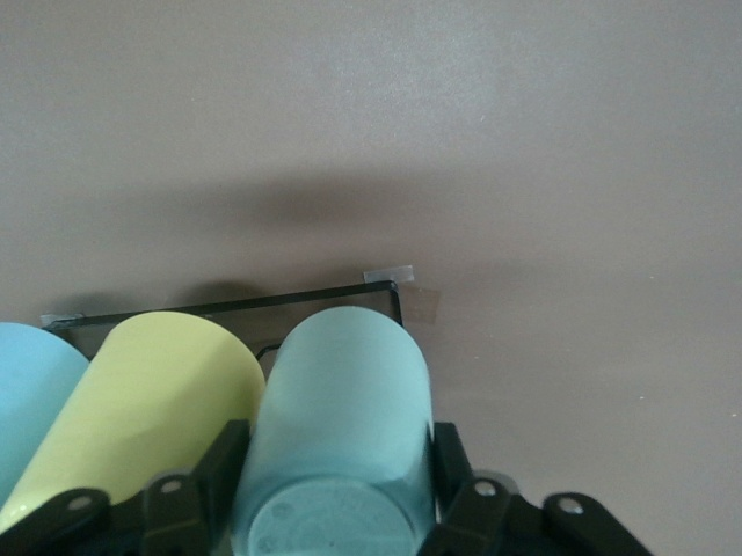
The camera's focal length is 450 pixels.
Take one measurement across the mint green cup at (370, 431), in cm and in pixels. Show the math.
True size: about 5.8 cm
Opposite edges: (254, 431), (433, 431)
Size in the image = 433 - 254 = 179 px
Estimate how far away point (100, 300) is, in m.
0.283
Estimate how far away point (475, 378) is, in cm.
30.3
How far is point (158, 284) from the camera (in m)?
0.280
